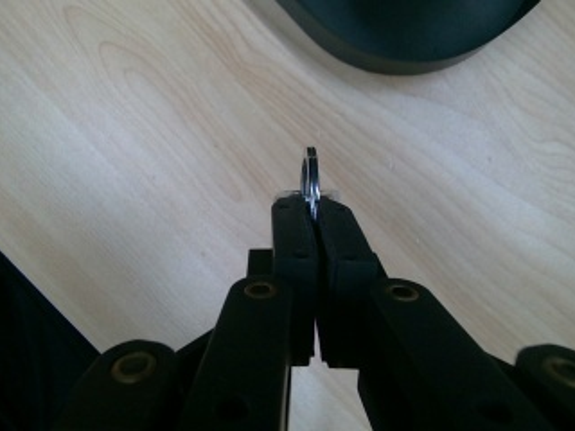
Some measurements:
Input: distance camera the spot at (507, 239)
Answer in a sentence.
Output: The spot at (507, 239) appears at a camera distance of 23.5 cm.
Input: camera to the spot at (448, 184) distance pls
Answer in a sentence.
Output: Along the camera's viewing axis, the spot at (448, 184) is 23.3 cm out.
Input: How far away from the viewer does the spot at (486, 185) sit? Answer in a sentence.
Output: The image puts the spot at (486, 185) at a depth of 23.3 cm.
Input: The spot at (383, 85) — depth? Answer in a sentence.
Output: The camera sees the spot at (383, 85) at a depth of 22.9 cm.
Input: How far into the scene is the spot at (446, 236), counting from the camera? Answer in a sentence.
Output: In camera coordinates, the spot at (446, 236) has a depth of 23.6 cm.
